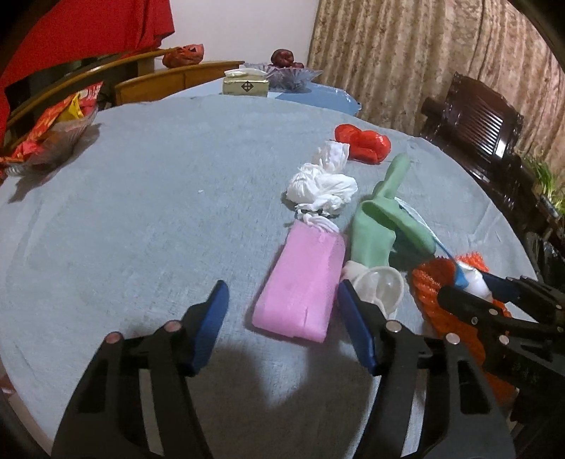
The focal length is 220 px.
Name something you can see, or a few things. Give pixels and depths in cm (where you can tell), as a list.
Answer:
- tissue box (245, 83): 44.6 cm
- snack bowl (52, 141)
- table (141, 212): 17.1 cm

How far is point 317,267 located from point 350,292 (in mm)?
27

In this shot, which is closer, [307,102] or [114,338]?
[114,338]

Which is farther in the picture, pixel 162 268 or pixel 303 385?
pixel 162 268

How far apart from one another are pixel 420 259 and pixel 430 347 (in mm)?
94

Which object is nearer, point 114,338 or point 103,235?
point 114,338

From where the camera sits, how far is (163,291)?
0.410ft

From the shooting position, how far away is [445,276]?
127 mm

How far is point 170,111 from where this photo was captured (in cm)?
37.8

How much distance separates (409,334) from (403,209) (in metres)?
0.102

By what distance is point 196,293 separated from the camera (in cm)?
12.8

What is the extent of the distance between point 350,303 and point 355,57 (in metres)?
2.420

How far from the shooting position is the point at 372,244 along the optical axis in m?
0.129

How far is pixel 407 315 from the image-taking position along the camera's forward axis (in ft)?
0.425

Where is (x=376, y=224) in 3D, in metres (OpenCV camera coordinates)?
(0.060, -0.005, 0.132)

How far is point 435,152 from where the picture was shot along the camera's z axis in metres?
0.373

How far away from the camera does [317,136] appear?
1.050 feet

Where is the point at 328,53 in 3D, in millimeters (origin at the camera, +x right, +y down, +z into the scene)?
(476, -1927, 1721)
